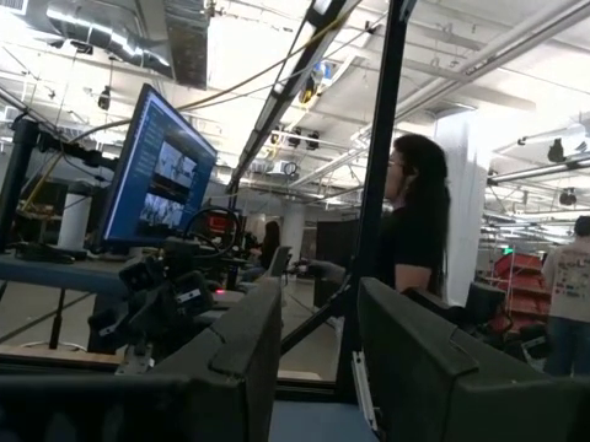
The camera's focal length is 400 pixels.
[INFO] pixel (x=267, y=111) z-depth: 342.1 cm
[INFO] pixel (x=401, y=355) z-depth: 7.6 cm
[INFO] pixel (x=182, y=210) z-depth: 151.9 cm
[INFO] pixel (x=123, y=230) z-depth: 110.0 cm
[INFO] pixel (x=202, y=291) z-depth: 58.4 cm
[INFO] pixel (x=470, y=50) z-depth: 332.2 cm
